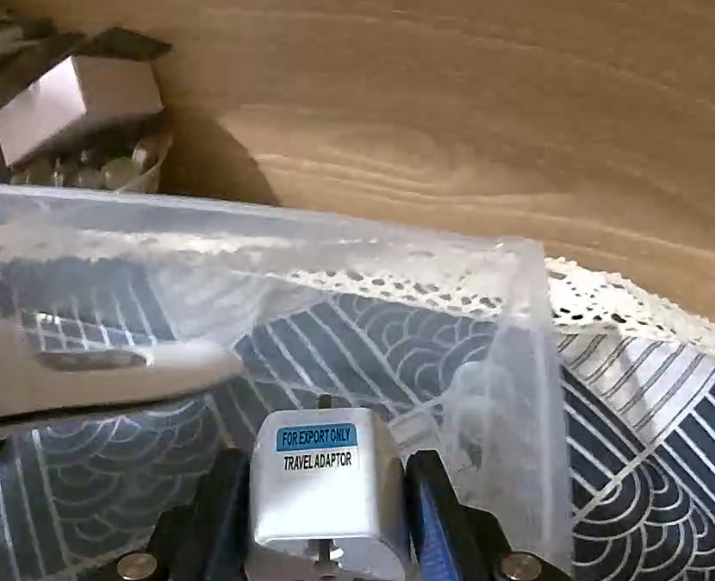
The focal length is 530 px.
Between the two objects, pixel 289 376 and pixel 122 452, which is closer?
pixel 122 452

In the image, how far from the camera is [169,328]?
0.23 metres

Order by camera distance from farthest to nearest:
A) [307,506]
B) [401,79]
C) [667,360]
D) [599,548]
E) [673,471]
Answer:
[401,79] > [667,360] > [673,471] > [599,548] > [307,506]

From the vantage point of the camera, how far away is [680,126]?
21.3cm

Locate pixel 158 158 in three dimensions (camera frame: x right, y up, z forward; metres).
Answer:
(-0.104, 0.072, 0.267)

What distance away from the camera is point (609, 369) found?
21.7cm

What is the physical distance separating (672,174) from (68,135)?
0.30 metres

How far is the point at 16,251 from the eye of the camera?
232 millimetres

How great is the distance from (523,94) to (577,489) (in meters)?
0.17

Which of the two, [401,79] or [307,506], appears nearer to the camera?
[307,506]

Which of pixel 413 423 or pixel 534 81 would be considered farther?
pixel 534 81

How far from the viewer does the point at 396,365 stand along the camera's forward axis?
21.7 centimetres

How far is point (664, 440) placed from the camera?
7.51 inches

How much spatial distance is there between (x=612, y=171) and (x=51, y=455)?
27.9 centimetres

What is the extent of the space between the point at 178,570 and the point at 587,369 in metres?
0.20

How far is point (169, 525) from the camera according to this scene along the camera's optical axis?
8.7cm

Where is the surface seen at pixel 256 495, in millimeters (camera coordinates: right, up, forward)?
(-20, -41, 101)

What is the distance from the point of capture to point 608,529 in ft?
0.53

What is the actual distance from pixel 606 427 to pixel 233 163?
9.44 inches

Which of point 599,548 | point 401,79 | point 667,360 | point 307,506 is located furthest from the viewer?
point 401,79

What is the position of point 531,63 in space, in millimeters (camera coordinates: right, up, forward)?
(80, 105, 221)

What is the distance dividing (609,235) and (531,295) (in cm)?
14.2

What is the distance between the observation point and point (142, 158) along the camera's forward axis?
0.833 ft
